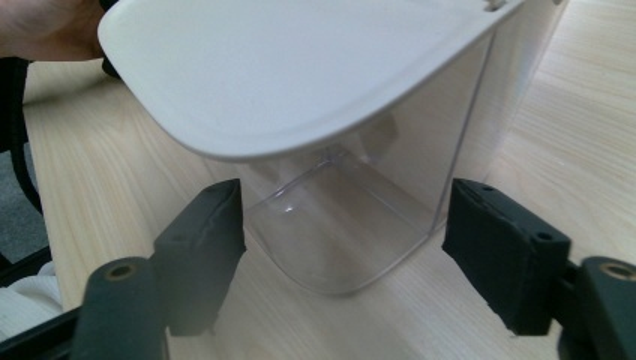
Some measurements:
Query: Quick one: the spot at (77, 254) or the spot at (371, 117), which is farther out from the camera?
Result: The spot at (77, 254).
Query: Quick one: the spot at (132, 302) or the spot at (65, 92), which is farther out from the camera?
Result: The spot at (65, 92).
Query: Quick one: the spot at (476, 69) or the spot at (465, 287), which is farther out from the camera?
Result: The spot at (465, 287).
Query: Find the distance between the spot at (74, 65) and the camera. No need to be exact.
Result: 0.39 m.
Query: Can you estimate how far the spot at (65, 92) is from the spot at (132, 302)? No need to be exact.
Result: 0.40 m.
